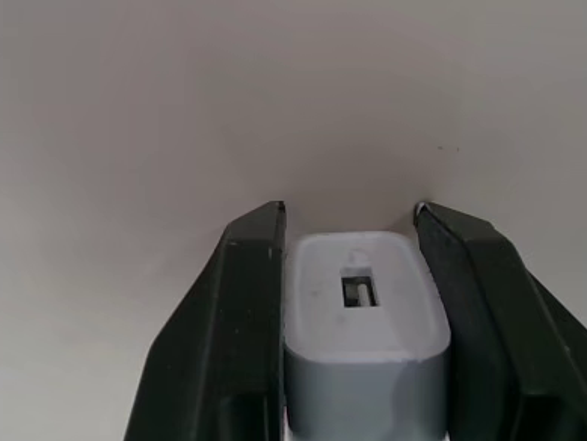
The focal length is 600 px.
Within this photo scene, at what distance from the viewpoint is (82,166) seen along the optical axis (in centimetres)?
10.4

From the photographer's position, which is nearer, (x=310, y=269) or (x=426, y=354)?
(x=426, y=354)

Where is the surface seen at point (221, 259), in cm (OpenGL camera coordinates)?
(-1.0, -0.5, -8.5)

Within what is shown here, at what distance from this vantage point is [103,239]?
0.109 metres

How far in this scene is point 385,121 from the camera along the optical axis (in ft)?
0.313

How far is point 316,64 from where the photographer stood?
3.67 inches

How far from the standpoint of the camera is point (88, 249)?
11.0 centimetres

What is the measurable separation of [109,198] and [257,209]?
0.028 m

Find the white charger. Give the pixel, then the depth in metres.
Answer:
(364, 329), 0.080 metres

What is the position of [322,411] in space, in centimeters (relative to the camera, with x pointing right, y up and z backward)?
(0.4, -2.4, -7.8)

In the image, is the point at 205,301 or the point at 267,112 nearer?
the point at 205,301

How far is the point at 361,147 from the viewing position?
0.317 feet

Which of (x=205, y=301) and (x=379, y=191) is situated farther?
(x=379, y=191)

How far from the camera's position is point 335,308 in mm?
86

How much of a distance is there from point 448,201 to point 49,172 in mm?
69

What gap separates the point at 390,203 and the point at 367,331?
0.027m

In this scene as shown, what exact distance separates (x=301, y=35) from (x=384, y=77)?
15mm

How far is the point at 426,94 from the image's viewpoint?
9.4cm
